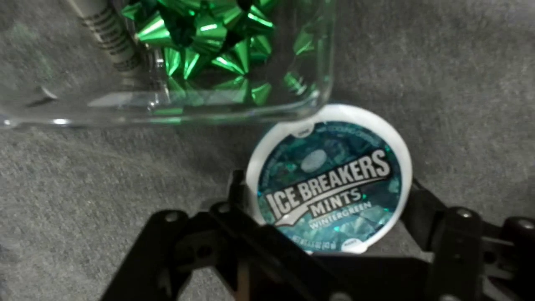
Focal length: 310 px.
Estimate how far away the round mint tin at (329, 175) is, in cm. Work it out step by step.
True span ≈ 7.8 cm
Endpoints: (264, 136), (399, 217)
Span in pixels = sqrt((399 - 264)^2 + (217 - 136)^2) = 157 px
Depth = focal length * true span / span in pixels = 310 * 7.8 / 157 = 15.4 cm
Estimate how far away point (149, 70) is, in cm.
15.2
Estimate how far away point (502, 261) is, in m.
0.114
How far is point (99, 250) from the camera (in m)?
0.198
